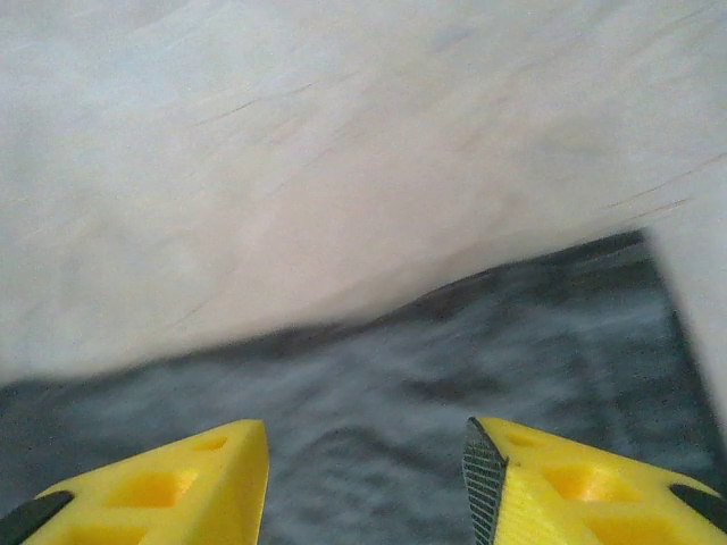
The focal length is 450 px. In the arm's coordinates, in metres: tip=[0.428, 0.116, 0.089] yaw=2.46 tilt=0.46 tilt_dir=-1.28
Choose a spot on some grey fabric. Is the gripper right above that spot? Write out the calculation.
Grey fabric: pixel (454, 363)
Going straight down, the gripper lands at: (444, 330)
Gap right in the picture ≈ 0.004 m
Gap up in the picture ≈ -0.012 m
Picture right, in the arm's axes = (cos(yaw), sin(yaw)) = (cos(2.46), sin(2.46)) = (-0.777, 0.630)
Picture up, in the arm's axes = (-sin(yaw), cos(yaw)) = (-0.630, -0.777)
Move = gap right × picture right + gap up × picture up = 0.004 × (-0.777, 0.630) + (-0.012) × (-0.630, -0.777) = (0.004, 0.012) m
Goal = tip + move = (0.428, 0.116) + (0.004, 0.012) = (0.432, 0.128) m
Length of the move = √(0.004² + 0.012²) = 0.013 m
Lined up (within 0.02 m)? 0.013 < 0.02, so yes
